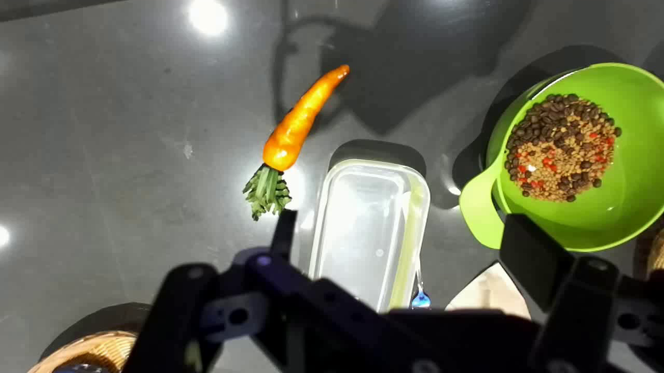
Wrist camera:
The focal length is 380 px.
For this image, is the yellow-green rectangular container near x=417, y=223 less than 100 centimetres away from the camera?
Yes
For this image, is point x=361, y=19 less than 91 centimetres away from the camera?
Yes
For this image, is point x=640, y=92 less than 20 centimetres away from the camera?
No
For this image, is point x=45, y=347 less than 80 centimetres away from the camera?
Yes
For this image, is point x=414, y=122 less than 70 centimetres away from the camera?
Yes
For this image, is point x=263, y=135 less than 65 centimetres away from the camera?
Yes
